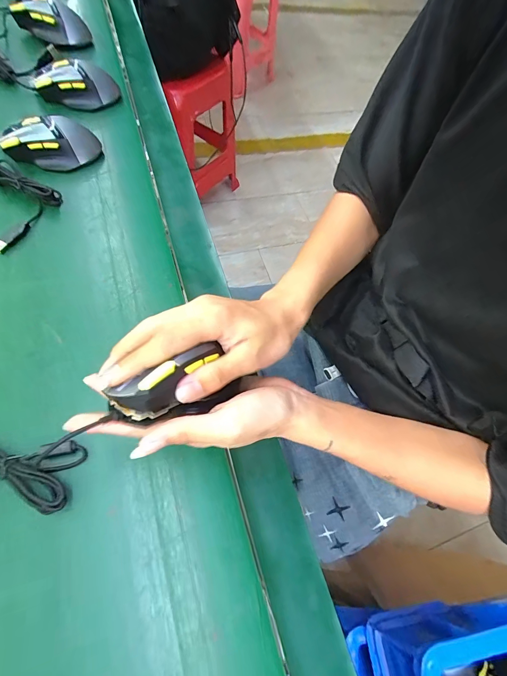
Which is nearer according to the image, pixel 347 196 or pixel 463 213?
pixel 463 213

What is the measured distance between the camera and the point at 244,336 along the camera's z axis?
24.9cm

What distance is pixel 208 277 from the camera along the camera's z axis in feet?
1.271

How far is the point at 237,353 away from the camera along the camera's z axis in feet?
0.808

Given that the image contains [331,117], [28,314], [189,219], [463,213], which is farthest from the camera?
[331,117]

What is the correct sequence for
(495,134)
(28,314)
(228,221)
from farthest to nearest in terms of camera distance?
1. (228,221)
2. (28,314)
3. (495,134)

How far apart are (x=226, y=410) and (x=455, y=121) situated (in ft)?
0.860

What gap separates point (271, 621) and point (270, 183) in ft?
5.265

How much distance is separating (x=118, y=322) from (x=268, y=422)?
0.687 ft

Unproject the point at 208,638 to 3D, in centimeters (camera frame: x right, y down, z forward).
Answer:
(-3.4, 22.6, 24.6)

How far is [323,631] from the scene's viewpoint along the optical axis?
26.2cm

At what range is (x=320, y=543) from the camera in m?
0.379

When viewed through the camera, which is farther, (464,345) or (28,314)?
(28,314)

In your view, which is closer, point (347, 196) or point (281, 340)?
point (281, 340)

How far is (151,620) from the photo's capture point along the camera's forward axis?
0.818 feet

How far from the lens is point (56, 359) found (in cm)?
32.9

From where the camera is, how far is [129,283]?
0.366 metres

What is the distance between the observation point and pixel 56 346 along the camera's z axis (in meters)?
0.329

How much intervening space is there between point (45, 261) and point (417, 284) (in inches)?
15.46

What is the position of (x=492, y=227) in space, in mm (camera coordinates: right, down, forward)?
(167, -77, 228)

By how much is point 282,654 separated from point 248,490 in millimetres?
120

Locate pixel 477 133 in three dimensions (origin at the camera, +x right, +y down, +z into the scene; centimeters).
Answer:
(15.0, -13.7, 21.9)

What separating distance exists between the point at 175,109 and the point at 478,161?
1011 mm
